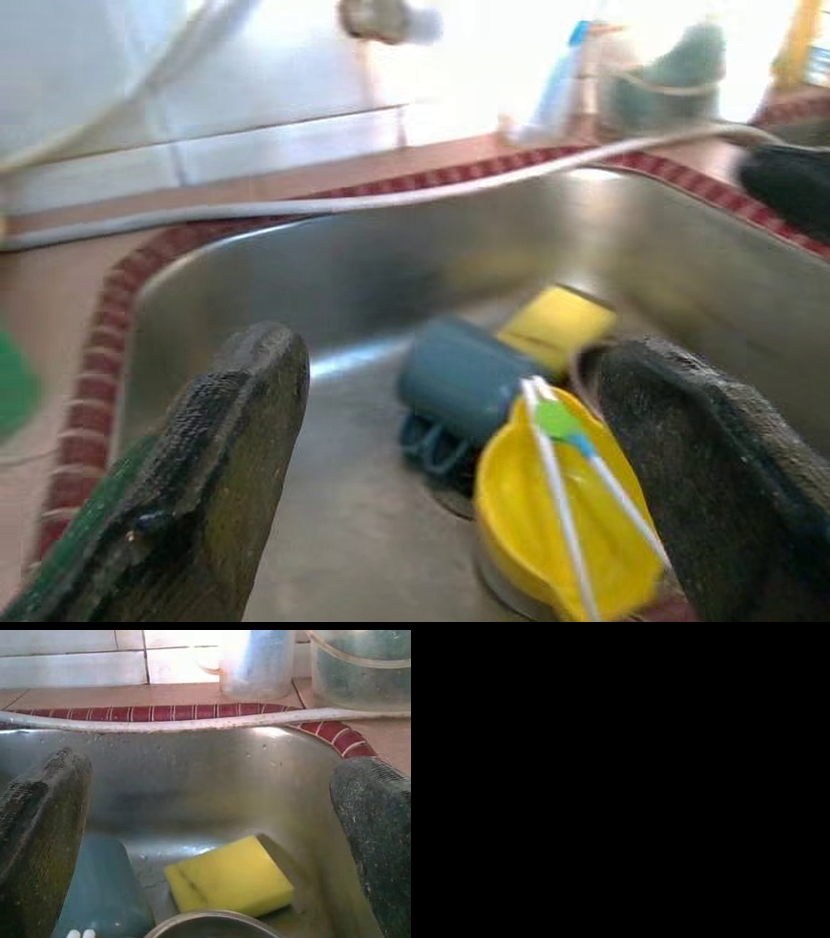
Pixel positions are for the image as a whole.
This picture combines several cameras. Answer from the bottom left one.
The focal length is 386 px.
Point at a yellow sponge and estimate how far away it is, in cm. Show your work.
Position in the image: (229, 876)
Endpoints: (176, 904), (279, 868)
Apparent size = √((279 − 176)² + (904 − 868)²) = 109 px
True size ≈ 9.3 cm
Distance = focal length × true size ÷ apparent size = 386 × 9.3 ÷ 109 = 32.9 cm
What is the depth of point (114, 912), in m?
0.264
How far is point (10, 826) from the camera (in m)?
0.064
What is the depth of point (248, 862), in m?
0.342
